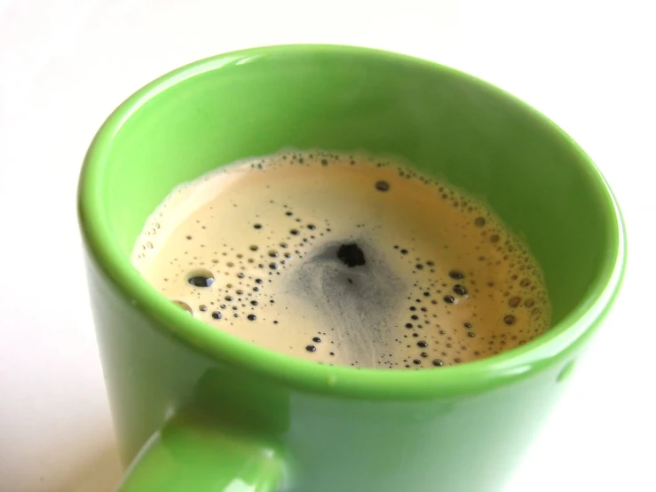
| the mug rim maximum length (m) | 0.075 |
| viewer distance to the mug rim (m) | 0.152 |
